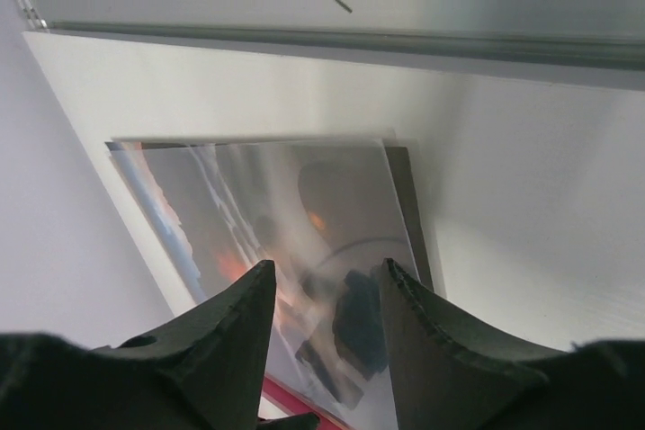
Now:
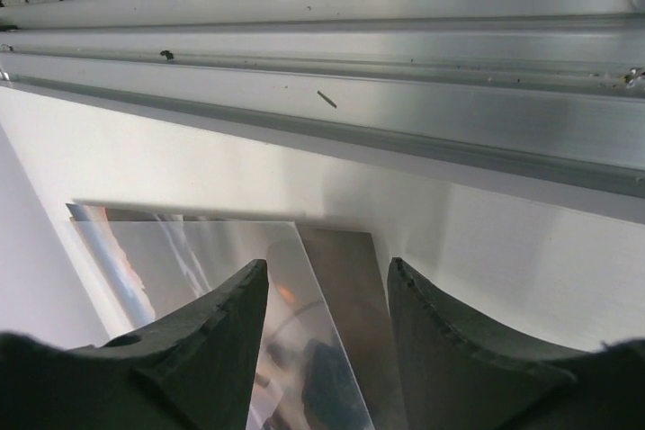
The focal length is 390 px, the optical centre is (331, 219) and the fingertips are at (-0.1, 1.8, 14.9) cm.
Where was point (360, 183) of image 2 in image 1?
[384, 89]
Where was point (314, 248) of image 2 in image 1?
[347, 169]
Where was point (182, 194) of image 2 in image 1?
[212, 122]
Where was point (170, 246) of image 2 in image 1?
[203, 179]
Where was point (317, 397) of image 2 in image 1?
[347, 327]
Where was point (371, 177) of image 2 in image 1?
[394, 82]
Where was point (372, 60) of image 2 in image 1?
out of view
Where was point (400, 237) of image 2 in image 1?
[432, 148]
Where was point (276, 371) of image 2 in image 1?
[309, 304]
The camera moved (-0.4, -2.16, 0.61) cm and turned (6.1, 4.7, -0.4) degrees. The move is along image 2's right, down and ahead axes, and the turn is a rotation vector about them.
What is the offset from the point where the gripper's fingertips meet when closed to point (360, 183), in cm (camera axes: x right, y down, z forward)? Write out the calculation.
In image 1: (384, 89)
Lens distortion: small
With the camera's turn undone = (384, 89) rotated by (-6.1, -4.7, 0.4) degrees = (351, 135)
Parallax in y = 135 − 183 = -48 px
Pixels from centre = 135 − 219 = -84 px
Depth = (focal length × move down − pixels from centre × move ahead) / parallax = (390 × (-2.16) − (-84) × 0.61) / (-48) = (-842.4 − (-51.24)) / (-48) = -791.16 / (-48) = 16.5 cm
Right of the camera = (x − centre x) × depth / focal length = (360 − 331) × 16.5 / 390 = 1.2 cm
Down from the camera = (y − centre y) × depth / focal length = (183 − 219) × 16.5 / 390 = -1.5 cm
From the fingertips = (right, down, depth) − fingertips = (1.2, -1.5, 16.5) − (-0.1, 1.8, 14.9) = (1.3, -3.3, 1.6) cm
Is that point where the fingertips would close? no
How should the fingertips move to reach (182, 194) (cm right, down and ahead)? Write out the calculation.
In image 1: (212, 122)
Lens distortion: small
With the camera's turn undone = (212, 122) rotated by (-6.1, -4.7, 0.4) degrees = (179, 162)
Parallax in y = 162 − 194 = -32 px
Pixels from centre = 162 − 219 = -57 px
Depth = (focal length × move down − pixels from centre × move ahead) / parallax = (390 × (-2.16) − (-57) × 0.61) / (-32) = (-842.4 − (-34.77)) / (-32) = -807.63 / (-32) = 25.2 cm
Right of the camera = (x − centre x) × depth / focal length = (182 − 331) × 25.2 / 390 = -9.6 cm
Down from the camera = (y − centre y) × depth / focal length = (194 − 219) × 25.2 / 390 = -1.6 cm
From the fingertips = (right, down, depth) − fingertips = (-9.6, -1.6, 25.2) − (-0.1, 1.8, 14.9) = (-9.5, -3.4, 10.3) cm
Is that point where the fingertips would close? no
